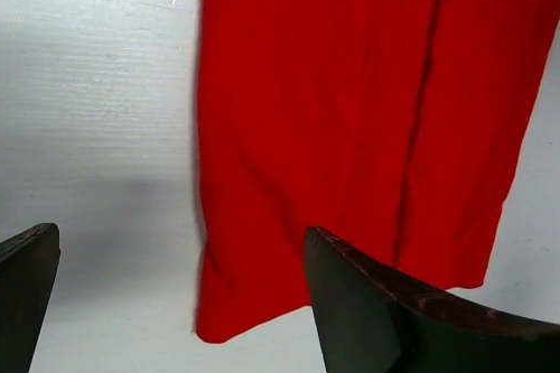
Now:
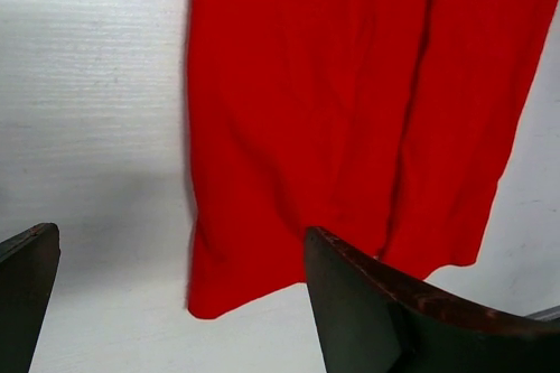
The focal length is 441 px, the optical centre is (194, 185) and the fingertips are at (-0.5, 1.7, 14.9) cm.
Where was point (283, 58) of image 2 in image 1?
[290, 91]
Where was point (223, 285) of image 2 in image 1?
[232, 309]
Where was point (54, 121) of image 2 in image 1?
[63, 148]
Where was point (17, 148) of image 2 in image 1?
[23, 172]
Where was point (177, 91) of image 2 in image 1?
[187, 123]
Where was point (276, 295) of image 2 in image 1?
[283, 320]
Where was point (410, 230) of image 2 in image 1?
[417, 252]
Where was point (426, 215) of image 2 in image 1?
[432, 237]
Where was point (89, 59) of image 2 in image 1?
[101, 90]
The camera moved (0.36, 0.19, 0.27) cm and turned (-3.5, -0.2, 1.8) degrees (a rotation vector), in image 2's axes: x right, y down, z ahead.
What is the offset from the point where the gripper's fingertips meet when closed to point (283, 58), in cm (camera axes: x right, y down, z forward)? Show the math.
Same point in image 1: (290, 91)
Lens distortion: small
Corrected for the turn = (290, 91) rotated by (3.5, 0.2, -1.8) degrees = (290, 59)
Shift in x = 290 - 283 = 7 px, too small to triangulate
Estimated depth ≈ 22.2 cm
Right of the camera = (x - centre x) · depth / focal length = (283 - 194) · 22.2 / 441 = 4.5 cm
Down from the camera = (y - centre y) · depth / focal length = (58 - 185) · 22.2 / 441 = -6.4 cm
From the fingertips = (right, down, depth) - fingertips = (4.5, -6.4, 22.2) - (-0.5, 1.7, 14.9) = (5.0, -8.1, 7.3) cm
Would closing now pinch that exact spot? no
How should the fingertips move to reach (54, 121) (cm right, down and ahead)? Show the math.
Same point in image 1: (63, 148)
Lens distortion: small
Corrected for the turn = (63, 148) rotated by (3.5, 0.2, -1.8) degrees = (62, 125)
Shift in x = 62 - 54 = 8 px, too small to triangulate
Estimated depth ≈ 19.3 cm
Right of the camera = (x - centre x) · depth / focal length = (54 - 194) · 19.3 / 441 = -6.1 cm
Down from the camera = (y - centre y) · depth / focal length = (121 - 185) · 19.3 / 441 = -2.8 cm
From the fingertips = (right, down, depth) - fingertips = (-6.1, -2.8, 19.3) - (-0.5, 1.7, 14.9) = (-5.6, -4.5, 4.4) cm
Would closing now pinch that exact spot? no
